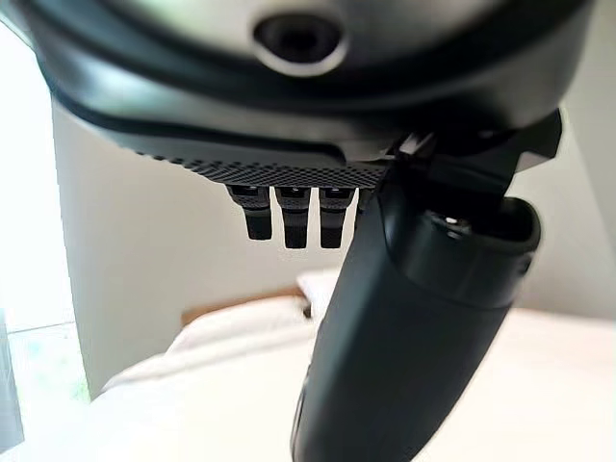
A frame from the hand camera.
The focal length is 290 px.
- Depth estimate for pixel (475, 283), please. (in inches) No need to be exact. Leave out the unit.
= 2
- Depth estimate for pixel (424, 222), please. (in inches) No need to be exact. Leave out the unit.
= 2
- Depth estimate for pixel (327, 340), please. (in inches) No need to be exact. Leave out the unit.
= 3
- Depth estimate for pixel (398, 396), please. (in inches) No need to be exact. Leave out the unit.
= 3
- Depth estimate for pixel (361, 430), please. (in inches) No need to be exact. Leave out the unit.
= 4
